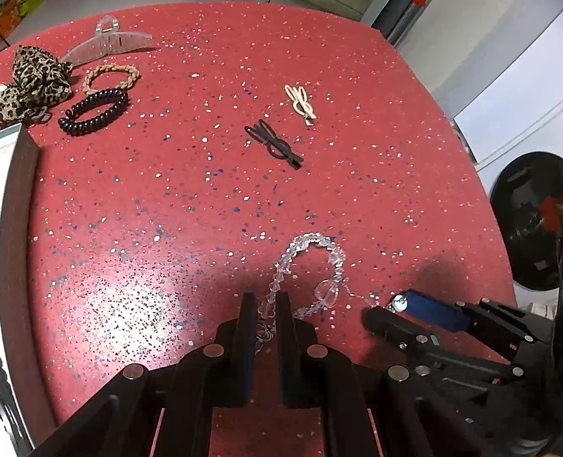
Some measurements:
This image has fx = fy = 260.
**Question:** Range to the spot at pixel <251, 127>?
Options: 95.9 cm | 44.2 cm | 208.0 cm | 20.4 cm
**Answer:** 20.4 cm

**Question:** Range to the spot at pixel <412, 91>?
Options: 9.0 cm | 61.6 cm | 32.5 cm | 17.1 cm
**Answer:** 32.5 cm

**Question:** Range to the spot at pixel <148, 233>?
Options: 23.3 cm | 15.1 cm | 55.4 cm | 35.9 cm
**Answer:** 15.1 cm

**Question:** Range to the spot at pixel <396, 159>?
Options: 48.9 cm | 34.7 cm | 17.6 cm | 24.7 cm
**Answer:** 24.7 cm

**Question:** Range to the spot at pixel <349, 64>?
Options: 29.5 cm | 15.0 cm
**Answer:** 29.5 cm

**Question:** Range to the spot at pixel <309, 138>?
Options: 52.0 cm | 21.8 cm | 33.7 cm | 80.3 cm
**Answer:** 21.8 cm

